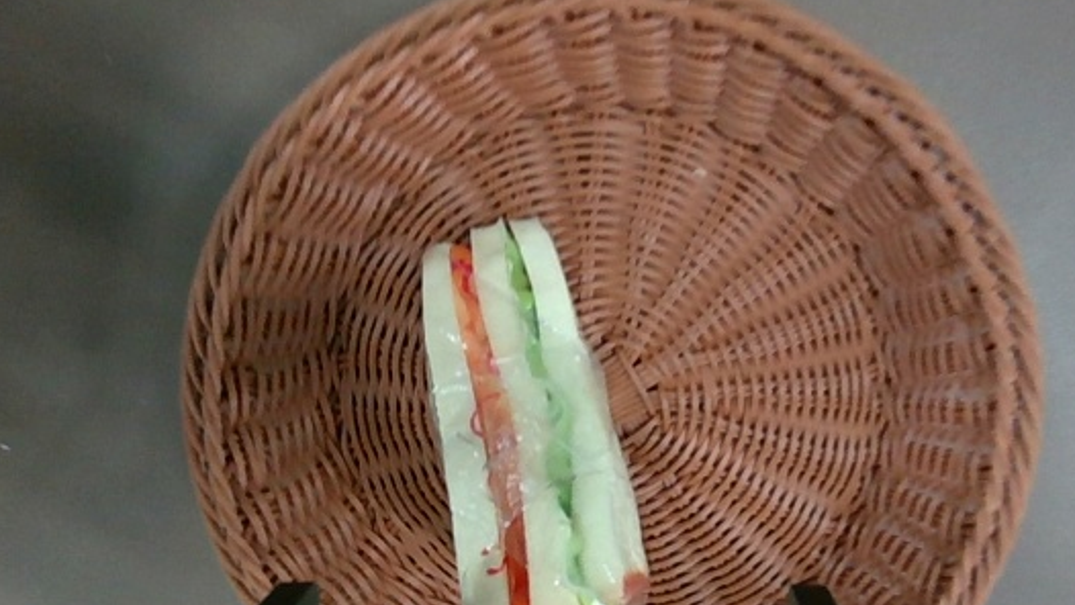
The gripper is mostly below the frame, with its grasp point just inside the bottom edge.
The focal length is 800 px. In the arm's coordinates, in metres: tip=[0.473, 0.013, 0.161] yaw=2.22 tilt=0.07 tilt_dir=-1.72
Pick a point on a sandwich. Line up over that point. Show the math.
Sandwich: pixel (530, 454)
Going straight down, the gripper lands at: (583, 510)
Gap right in the image ≈ -0.017 m
Gap up in the image ≈ 0.013 m
Image right, in the arm's axes = (cos(yaw), sin(yaw)) = (cos(2.22), sin(2.22)) = (-0.605, 0.797)
Image up, in the arm's axes = (-sin(yaw), cos(yaw)) = (-0.797, -0.605)
Move = gap right × image right + gap up × image up = -0.017 × (-0.605, 0.797) + 0.013 × (-0.797, -0.605) = (0.000, -0.021) m
New position = tip + move = (0.473, 0.013) + (0.000, -0.021) = (0.473, -0.008) m
Distance to move = √(0.000² + (-0.021)²) = 0.021 m
Lined up before the move (within 0.02 m)? 0.021 ≥ 0.02, so no
